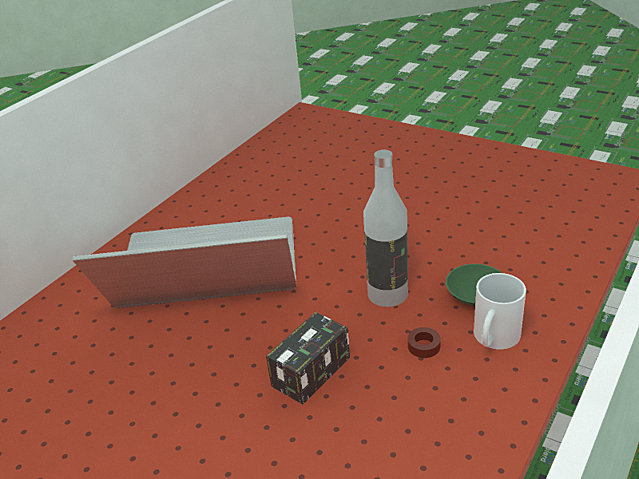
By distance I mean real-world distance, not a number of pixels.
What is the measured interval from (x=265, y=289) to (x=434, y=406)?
1.360ft

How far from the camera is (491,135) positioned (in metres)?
3.368

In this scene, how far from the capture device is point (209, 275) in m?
1.279

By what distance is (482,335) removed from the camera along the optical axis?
3.949ft

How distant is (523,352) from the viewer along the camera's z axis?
119.1 cm

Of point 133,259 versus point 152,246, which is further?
point 152,246

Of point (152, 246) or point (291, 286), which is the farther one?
point (152, 246)

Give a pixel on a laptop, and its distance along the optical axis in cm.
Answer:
(196, 263), 122.7 cm

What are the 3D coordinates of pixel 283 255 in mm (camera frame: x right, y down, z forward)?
(-62, 29, 1232)

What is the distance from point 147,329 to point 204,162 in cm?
58.0

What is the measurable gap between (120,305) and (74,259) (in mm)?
218

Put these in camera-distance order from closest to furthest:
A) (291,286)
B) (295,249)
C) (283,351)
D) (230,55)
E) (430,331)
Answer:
(283,351) → (430,331) → (291,286) → (295,249) → (230,55)

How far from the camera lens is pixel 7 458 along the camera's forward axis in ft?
3.604

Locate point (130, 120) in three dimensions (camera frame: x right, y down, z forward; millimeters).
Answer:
(-407, -256, 1525)

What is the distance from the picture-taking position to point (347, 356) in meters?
1.205

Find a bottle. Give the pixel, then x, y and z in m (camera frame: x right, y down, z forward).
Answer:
(386, 237), at (0.115, -0.003, 1.219)

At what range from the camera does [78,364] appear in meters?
1.255

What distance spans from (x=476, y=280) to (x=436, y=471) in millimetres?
433

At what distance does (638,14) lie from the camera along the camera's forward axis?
428.4cm
